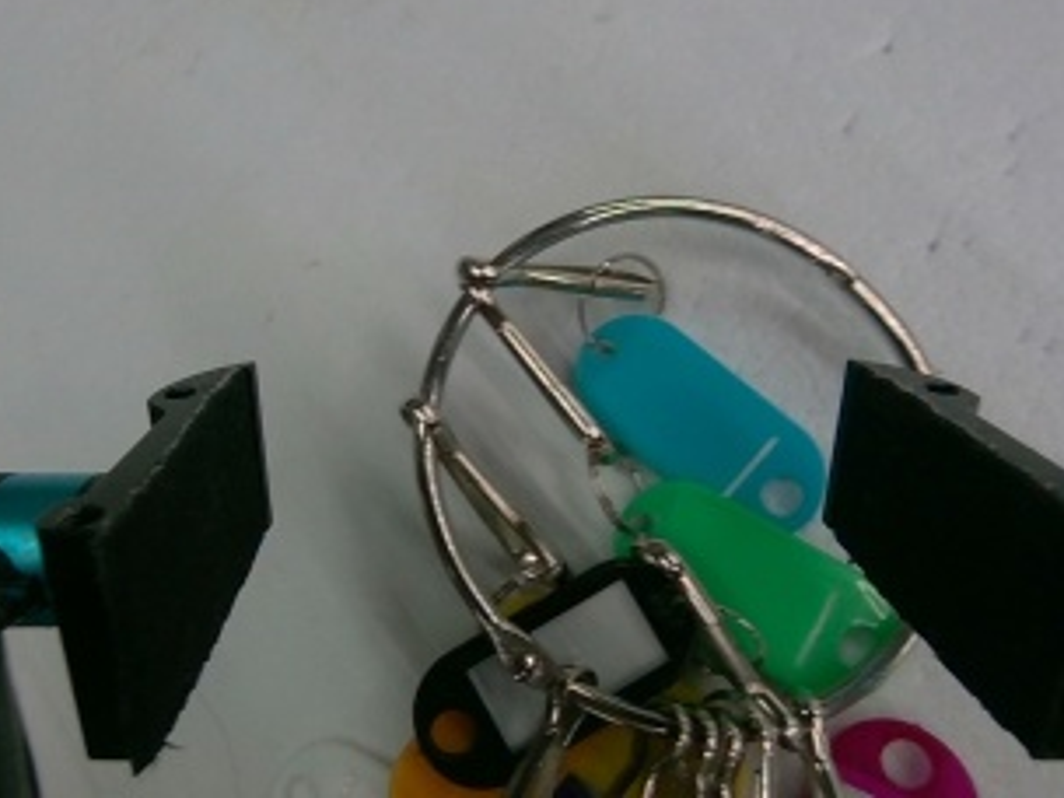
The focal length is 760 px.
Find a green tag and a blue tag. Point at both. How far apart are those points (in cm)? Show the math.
Green tag: pixel (757, 589), depth ≈ 12.2 cm
Blue tag: pixel (680, 418), depth ≈ 13.1 cm
Gap in the image plane ≈ 2.9 cm
Depth gap = 13.1 − 12.2 = 0.9 cm
Straight-line distance = √(gap in the image plane² + depth gap²) = √(2.9² + 0.9²) = 3.0 cm
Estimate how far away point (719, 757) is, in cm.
11.1
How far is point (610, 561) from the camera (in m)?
0.122
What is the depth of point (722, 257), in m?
0.143
